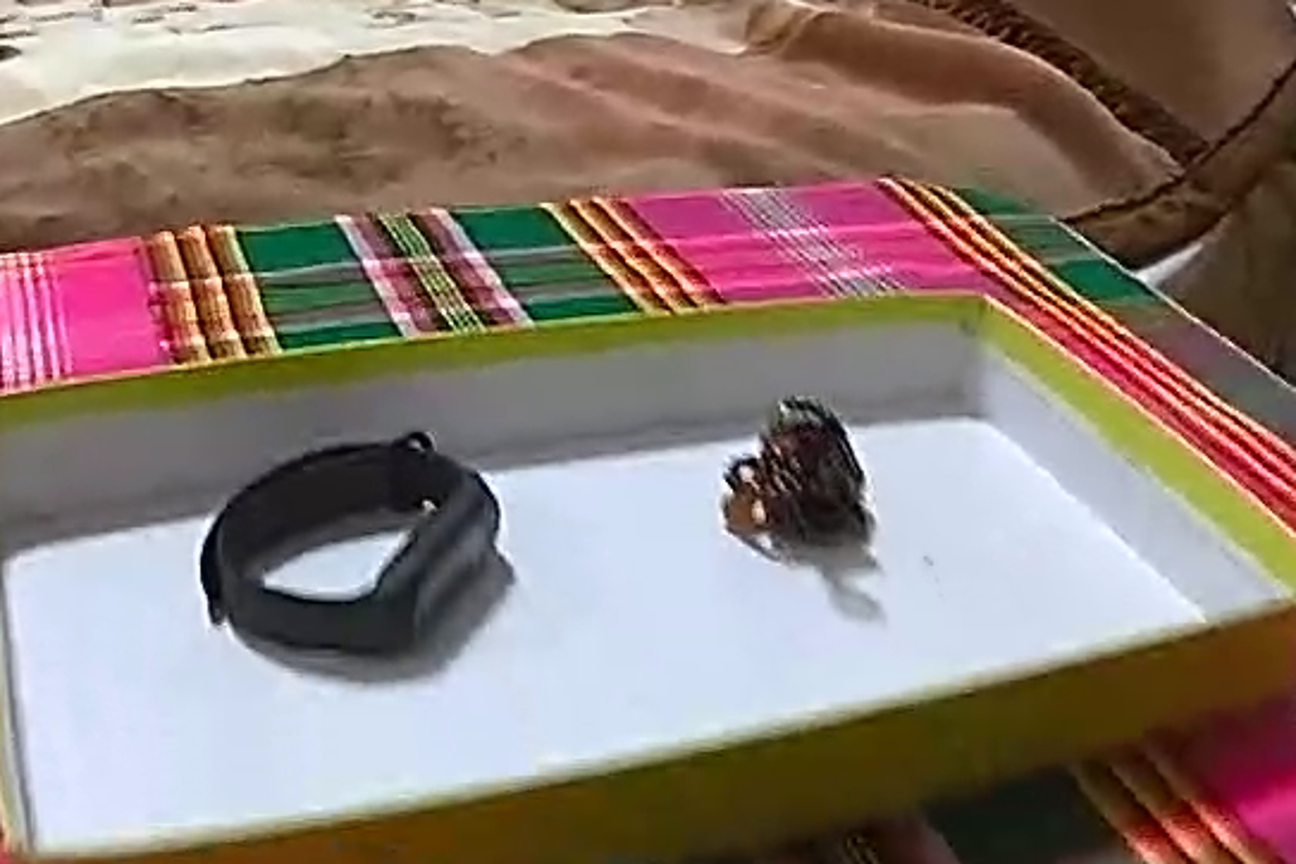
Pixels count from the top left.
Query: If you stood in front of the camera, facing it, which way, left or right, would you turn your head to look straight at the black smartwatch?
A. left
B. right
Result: B
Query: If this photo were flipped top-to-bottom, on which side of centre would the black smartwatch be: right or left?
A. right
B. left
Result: B
